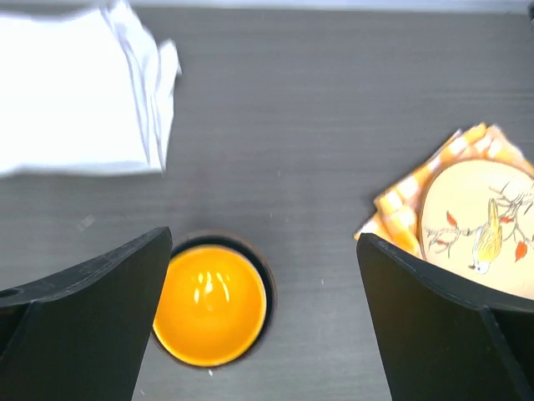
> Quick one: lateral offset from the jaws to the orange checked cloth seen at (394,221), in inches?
6.3 inches right.
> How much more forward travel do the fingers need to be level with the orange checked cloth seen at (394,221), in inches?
6.3 inches.
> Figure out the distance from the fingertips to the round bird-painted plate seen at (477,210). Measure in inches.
15.5 inches.
